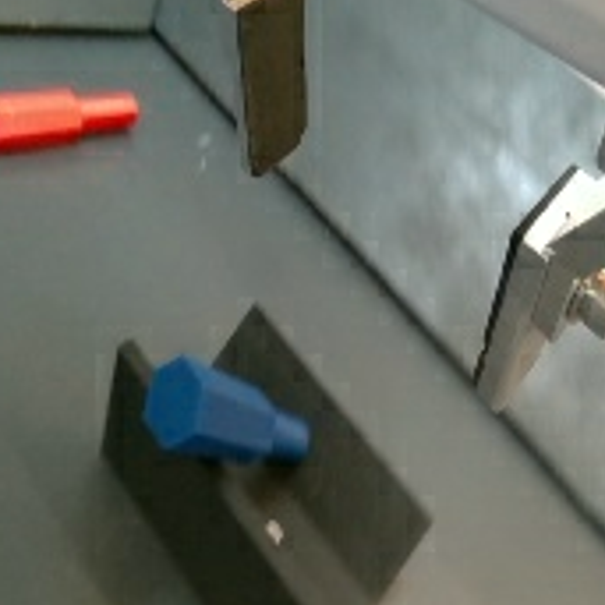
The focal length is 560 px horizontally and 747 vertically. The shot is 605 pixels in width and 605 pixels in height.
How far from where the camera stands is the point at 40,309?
0.922ft

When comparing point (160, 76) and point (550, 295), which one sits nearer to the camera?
point (550, 295)

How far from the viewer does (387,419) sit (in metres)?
0.331

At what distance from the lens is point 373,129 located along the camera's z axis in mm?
446

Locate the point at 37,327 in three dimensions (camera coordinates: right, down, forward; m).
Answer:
(-0.127, 0.009, 0.274)

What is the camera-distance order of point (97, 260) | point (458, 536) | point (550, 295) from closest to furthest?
point (550, 295)
point (458, 536)
point (97, 260)

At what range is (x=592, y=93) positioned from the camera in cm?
42.0

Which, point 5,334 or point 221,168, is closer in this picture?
point 5,334

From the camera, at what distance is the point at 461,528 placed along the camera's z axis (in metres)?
0.299

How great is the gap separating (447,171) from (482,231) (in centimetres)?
4.6

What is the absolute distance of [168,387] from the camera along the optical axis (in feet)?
0.580

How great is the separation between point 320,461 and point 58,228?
18.0 centimetres

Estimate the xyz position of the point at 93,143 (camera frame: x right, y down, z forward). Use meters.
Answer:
(-0.139, -0.079, 0.385)

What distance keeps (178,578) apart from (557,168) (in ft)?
1.130

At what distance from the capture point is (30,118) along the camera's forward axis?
0.345 metres

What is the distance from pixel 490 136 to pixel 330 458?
261 mm

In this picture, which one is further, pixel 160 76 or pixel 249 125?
pixel 160 76

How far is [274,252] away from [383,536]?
18.8cm

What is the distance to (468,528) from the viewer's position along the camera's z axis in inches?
11.86

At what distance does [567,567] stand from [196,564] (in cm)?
22.6

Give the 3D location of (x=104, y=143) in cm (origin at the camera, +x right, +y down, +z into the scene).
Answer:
(-13.3, -8.0, 39.0)

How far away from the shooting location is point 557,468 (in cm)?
35.6

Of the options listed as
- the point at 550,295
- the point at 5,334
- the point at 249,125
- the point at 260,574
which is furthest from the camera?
the point at 5,334
